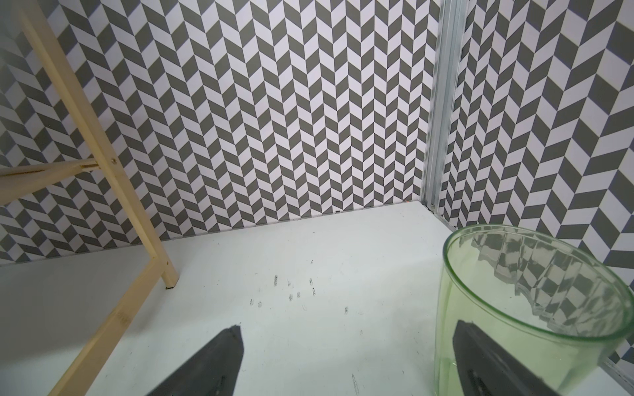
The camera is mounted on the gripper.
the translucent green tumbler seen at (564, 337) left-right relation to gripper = Right.
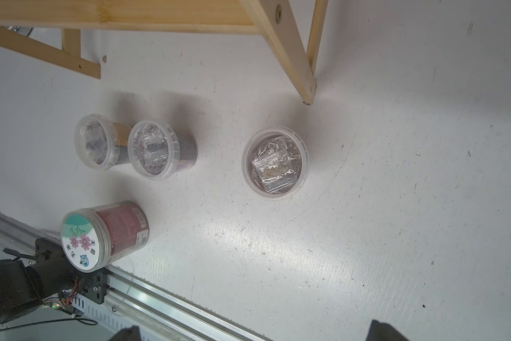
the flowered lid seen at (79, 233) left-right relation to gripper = Left.
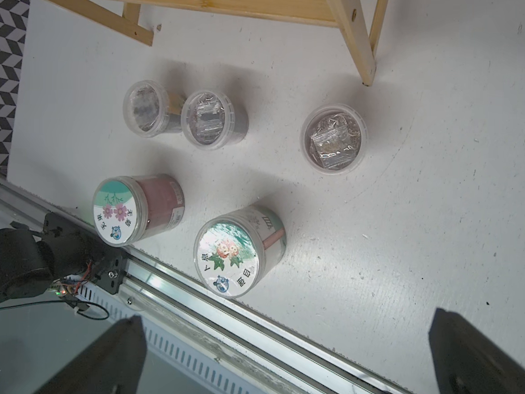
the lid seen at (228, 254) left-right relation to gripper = Left.
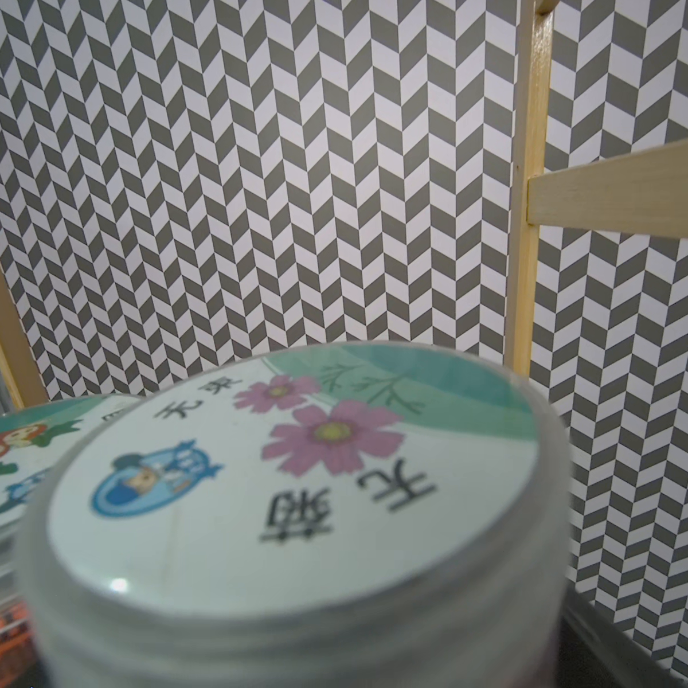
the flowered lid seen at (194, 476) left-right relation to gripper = Left.
